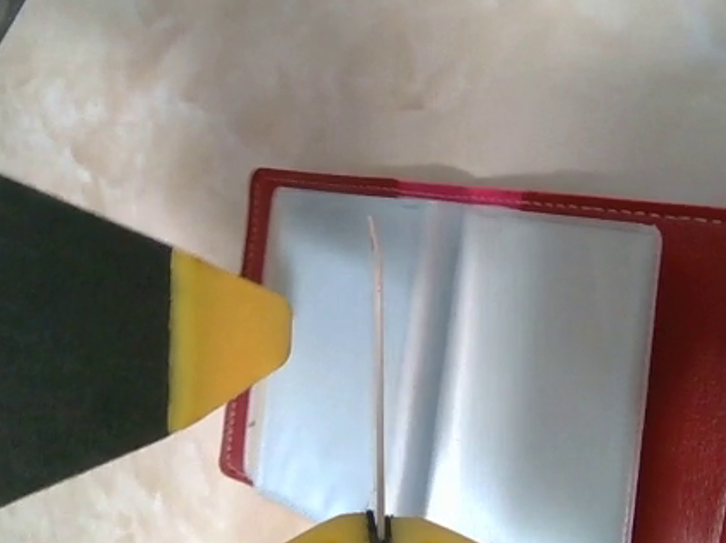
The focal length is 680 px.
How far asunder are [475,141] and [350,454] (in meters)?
0.09

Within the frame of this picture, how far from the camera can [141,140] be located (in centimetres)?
28.6

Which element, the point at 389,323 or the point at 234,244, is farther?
the point at 234,244

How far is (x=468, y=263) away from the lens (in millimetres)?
164

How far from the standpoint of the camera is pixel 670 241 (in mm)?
136

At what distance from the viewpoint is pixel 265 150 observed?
0.23m

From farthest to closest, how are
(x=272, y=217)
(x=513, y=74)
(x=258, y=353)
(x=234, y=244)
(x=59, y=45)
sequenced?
(x=59, y=45) > (x=234, y=244) > (x=272, y=217) > (x=513, y=74) > (x=258, y=353)

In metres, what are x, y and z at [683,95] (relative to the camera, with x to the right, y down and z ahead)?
(0.066, -0.036, 0.139)

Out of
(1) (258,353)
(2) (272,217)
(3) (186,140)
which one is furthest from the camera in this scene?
(3) (186,140)

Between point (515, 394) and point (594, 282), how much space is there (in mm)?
32

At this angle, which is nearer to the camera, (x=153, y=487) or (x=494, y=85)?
(x=494, y=85)

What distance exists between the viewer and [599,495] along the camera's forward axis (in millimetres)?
140

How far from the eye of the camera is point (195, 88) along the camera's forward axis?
26.0cm

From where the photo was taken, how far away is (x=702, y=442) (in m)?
0.13

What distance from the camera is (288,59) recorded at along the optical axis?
22.4 centimetres

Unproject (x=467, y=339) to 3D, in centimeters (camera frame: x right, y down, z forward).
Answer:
(2.5, 1.7, 16.4)

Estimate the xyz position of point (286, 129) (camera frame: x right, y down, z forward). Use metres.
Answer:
(-0.025, -0.046, 0.224)

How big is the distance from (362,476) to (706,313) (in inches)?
3.95

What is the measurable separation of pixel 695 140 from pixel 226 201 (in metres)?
0.16

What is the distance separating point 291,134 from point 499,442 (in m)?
0.12

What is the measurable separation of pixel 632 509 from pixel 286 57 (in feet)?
0.55

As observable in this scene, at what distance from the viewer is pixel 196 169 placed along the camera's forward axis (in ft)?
0.85

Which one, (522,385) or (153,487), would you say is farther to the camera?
(153,487)
